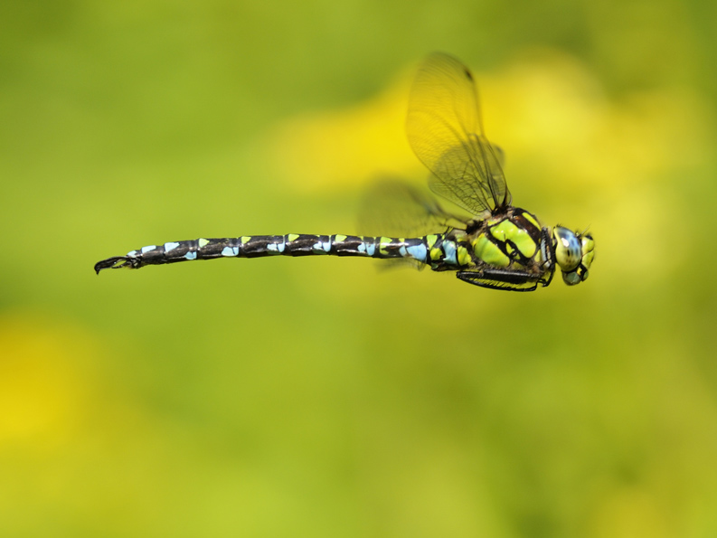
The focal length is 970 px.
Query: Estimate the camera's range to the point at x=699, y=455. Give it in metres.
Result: Roughly 0.143 metres.
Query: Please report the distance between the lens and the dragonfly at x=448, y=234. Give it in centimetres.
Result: Roughly 14.1 centimetres.
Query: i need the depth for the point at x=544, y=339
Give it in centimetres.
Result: 14.7 centimetres or so.
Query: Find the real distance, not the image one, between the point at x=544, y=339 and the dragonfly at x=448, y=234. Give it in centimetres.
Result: I'd say 2.2 centimetres.
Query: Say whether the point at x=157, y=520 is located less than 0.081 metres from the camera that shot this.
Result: Nope
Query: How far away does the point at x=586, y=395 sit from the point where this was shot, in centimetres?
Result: Maybe 14.5 centimetres.
